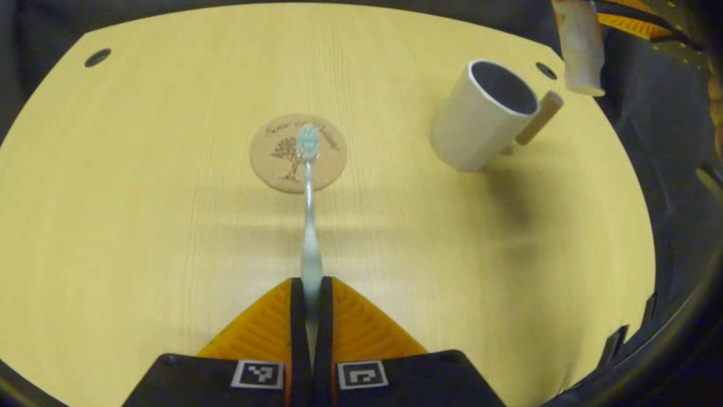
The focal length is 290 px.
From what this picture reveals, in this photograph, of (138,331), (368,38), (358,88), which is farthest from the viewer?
(368,38)

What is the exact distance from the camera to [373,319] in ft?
0.377

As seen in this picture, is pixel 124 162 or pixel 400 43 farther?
pixel 400 43

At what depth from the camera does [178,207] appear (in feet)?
0.744

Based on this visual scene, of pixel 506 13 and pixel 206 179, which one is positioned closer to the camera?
pixel 206 179

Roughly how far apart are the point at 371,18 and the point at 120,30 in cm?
56.3

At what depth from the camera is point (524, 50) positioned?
49.5 centimetres

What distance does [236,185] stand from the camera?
248mm

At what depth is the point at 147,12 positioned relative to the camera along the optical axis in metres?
0.398

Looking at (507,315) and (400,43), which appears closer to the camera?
(507,315)

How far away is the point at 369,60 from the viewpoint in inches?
14.21

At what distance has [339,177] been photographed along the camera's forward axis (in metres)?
0.268

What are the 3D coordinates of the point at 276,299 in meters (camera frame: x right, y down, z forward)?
(-0.039, 0.054, 0.126)

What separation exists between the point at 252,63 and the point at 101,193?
0.284 metres

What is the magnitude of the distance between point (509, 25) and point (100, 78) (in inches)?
41.66

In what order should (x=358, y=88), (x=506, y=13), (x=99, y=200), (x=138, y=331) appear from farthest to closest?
1. (x=506, y=13)
2. (x=358, y=88)
3. (x=99, y=200)
4. (x=138, y=331)

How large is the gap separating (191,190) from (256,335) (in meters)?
0.204

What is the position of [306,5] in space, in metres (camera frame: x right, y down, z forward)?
(-0.093, -0.445, 0.423)

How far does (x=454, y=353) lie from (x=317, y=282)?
81mm

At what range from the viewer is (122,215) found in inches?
8.18

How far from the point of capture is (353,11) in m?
0.433

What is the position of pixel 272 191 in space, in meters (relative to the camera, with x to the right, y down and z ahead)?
(-0.082, -0.012, 0.251)

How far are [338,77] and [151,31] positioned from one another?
1.376ft
